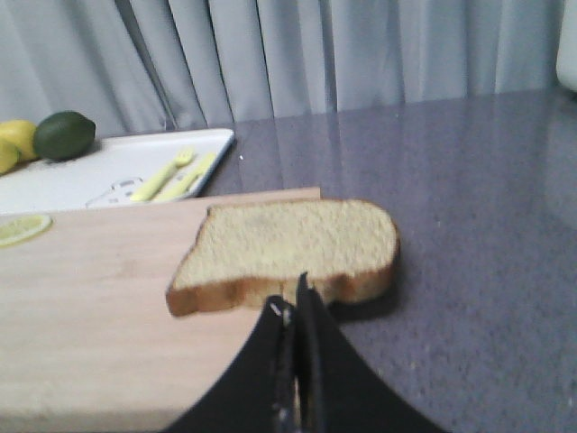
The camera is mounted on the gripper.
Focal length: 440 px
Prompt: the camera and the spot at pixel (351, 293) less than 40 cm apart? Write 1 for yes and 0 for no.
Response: 1

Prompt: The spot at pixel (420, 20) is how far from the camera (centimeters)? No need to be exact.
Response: The spot at pixel (420, 20) sits about 66 cm away.

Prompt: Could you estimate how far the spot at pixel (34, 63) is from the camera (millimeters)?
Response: Looks like 750 mm.

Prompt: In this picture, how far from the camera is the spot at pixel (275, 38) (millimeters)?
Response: About 707 mm.

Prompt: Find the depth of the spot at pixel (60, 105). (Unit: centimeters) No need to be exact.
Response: 78 cm from the camera.

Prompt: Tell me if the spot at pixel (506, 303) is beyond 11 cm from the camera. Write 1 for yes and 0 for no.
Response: 1

